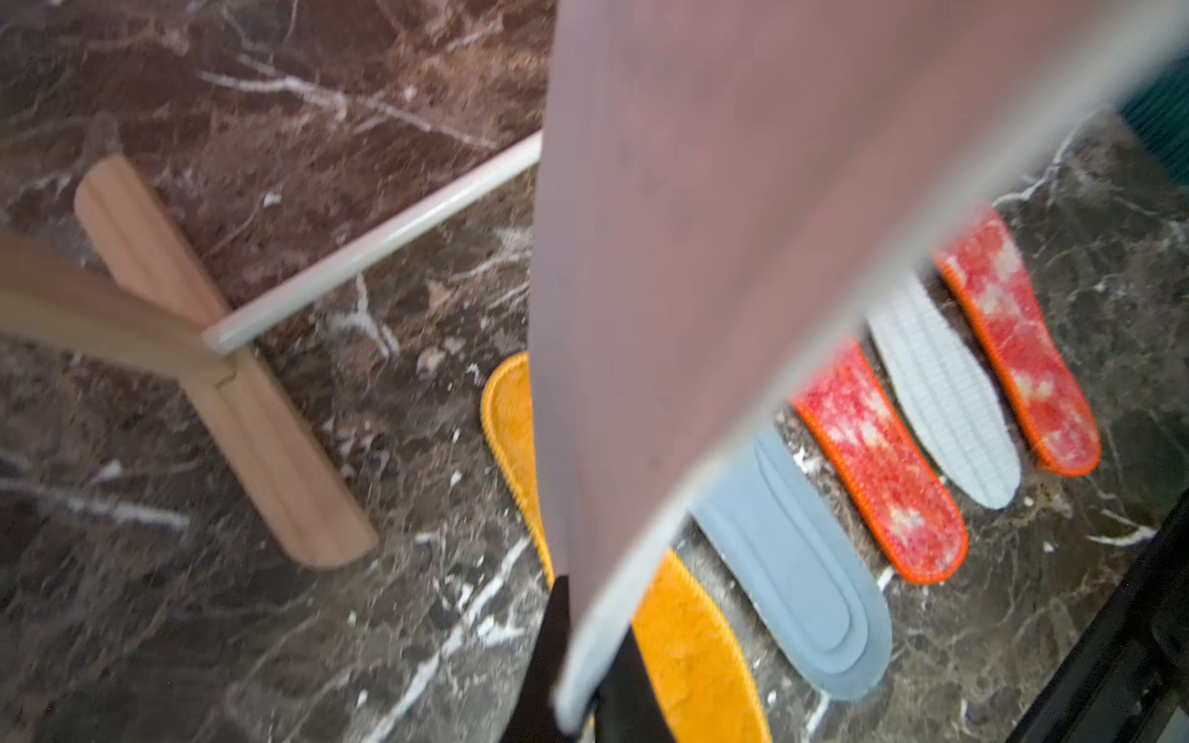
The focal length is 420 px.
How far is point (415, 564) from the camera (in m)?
0.201
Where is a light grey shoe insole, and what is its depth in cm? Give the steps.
Location: (765, 519)
Endpoints: (752, 601), (848, 538)
Span in pixels = √((848 - 752)² + (601 - 538)²) = 115 px
True span ≈ 6.4 cm
Distance = focal length × true span / span in pixels = 420 × 6.4 / 115 = 23.4 cm
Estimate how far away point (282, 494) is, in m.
0.189
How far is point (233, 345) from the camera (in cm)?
19.4
